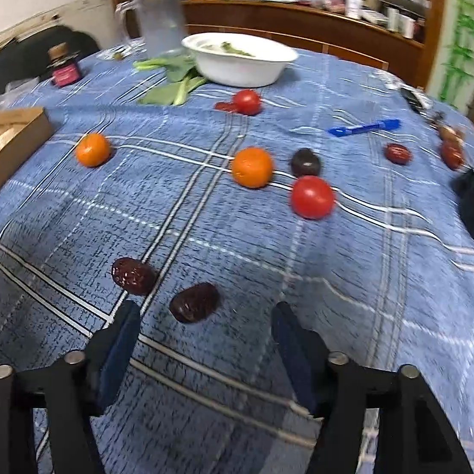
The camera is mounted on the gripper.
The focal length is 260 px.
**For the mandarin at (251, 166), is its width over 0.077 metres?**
no

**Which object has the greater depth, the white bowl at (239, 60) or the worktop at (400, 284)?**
My answer is the white bowl.

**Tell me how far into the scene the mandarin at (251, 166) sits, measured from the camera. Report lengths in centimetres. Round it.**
Its depth is about 18 centimetres.

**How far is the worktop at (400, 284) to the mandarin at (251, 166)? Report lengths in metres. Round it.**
I get 0.13 metres.

